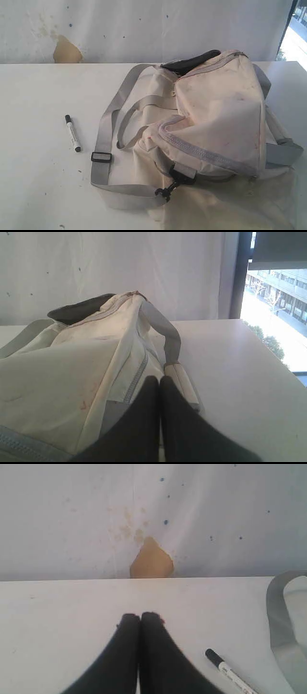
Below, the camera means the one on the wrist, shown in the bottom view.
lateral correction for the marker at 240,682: Right by 13 cm.
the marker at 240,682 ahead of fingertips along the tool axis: 20 cm.
